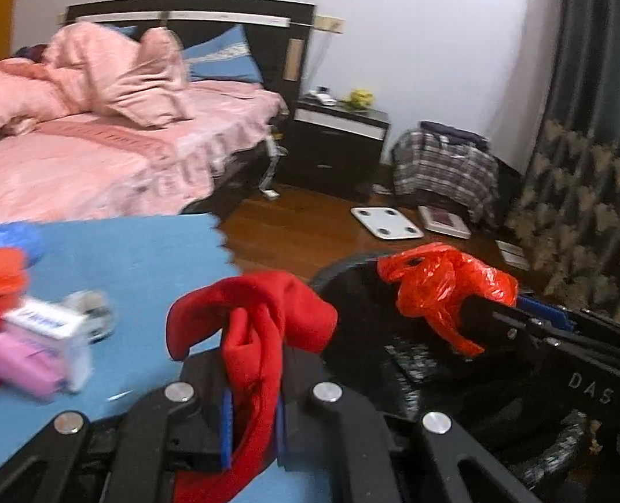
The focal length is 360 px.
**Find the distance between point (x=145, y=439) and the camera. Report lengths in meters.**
0.057 m

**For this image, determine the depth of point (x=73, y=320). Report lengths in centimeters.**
20.2 cm

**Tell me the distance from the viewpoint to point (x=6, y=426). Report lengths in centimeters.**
16.1 cm

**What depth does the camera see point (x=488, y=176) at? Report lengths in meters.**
1.848 m

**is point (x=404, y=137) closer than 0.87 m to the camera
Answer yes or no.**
no

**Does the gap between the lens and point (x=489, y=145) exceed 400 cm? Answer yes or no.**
no

